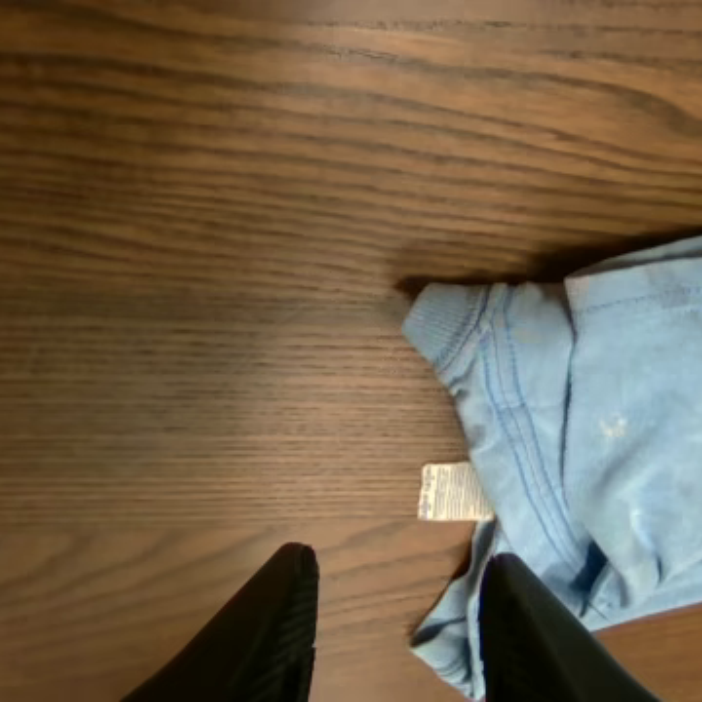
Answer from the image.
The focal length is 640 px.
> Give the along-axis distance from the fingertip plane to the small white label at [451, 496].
11.8 cm
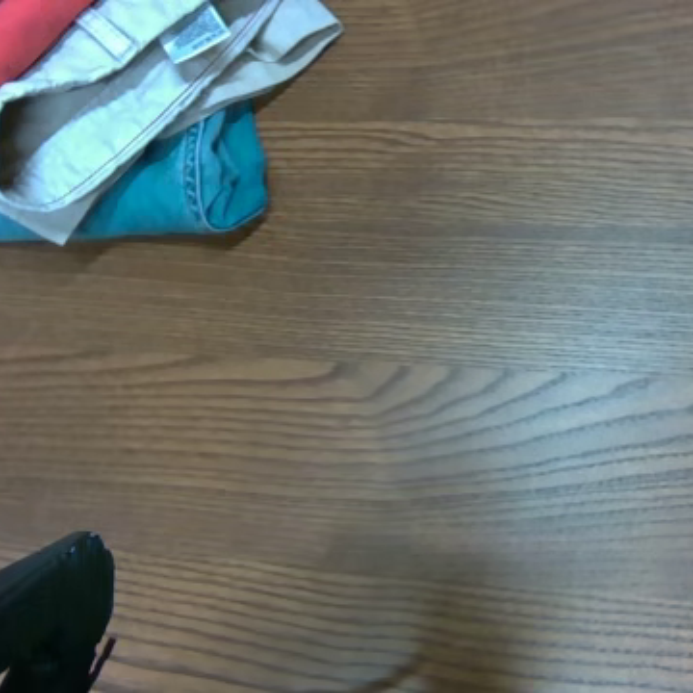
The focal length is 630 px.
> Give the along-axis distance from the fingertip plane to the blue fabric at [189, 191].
30.1 cm
